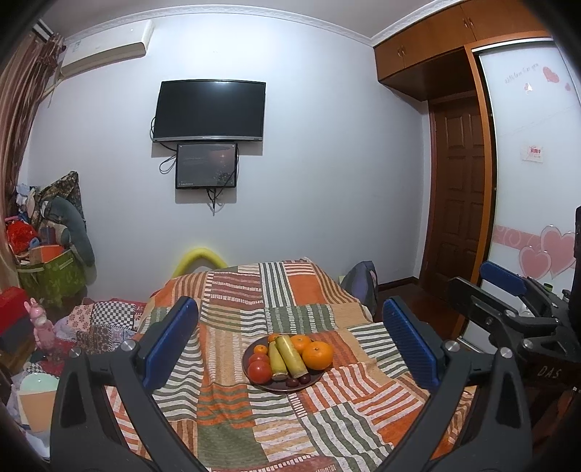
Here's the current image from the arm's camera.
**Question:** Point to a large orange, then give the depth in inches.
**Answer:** (317,355), 16.1 inches

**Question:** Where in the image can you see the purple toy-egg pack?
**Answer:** Purple toy-egg pack not visible.

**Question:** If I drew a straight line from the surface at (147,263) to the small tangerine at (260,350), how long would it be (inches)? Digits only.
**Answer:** 48.9

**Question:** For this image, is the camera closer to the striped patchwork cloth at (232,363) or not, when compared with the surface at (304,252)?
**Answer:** Yes.

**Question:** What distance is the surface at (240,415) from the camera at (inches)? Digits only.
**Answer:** 11.6

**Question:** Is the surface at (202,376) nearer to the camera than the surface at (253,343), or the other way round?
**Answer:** surface at (202,376)

